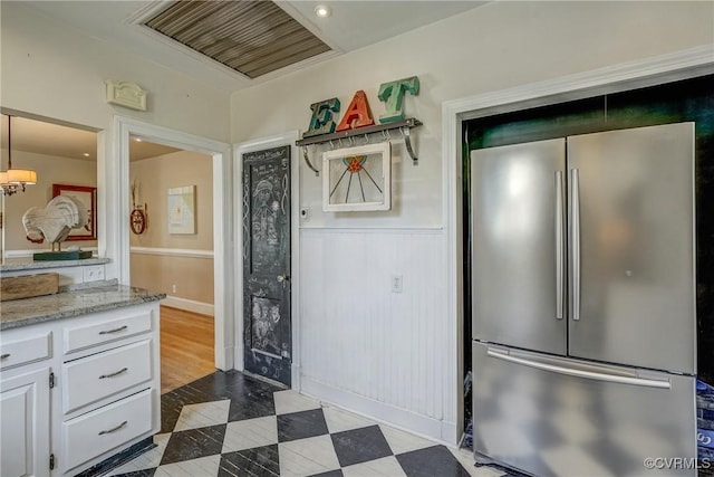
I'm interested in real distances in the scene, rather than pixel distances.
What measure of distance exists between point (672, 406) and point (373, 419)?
5.48 ft

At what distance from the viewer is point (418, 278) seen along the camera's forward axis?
227 centimetres

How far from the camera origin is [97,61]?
2.40 m

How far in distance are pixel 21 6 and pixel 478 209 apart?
289cm

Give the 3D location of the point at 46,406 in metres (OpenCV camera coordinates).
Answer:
(-1.47, 0.79, 1.66)

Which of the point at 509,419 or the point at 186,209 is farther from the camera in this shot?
the point at 186,209

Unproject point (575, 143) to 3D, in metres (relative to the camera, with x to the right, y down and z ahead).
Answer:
(1.03, -0.45, 1.66)

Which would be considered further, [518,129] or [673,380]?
[518,129]

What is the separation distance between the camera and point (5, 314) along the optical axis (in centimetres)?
163

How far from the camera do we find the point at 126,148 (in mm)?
2521

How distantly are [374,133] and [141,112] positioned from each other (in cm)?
177

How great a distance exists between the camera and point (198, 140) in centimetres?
301

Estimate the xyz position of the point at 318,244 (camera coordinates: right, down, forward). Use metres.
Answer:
(-0.30, 0.04, 2.74)

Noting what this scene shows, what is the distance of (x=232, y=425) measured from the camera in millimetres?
2393

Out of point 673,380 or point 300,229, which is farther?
point 300,229

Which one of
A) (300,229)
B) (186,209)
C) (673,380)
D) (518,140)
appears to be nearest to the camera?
(673,380)

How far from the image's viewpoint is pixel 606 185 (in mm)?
1600

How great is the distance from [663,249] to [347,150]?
1.80m

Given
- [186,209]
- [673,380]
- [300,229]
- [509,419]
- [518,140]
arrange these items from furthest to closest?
1. [186,209]
2. [300,229]
3. [518,140]
4. [509,419]
5. [673,380]

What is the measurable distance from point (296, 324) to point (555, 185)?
2.12 m

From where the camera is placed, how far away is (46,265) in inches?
84.2

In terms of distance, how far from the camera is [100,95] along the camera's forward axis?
2.40 metres

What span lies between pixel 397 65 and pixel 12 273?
2.66m
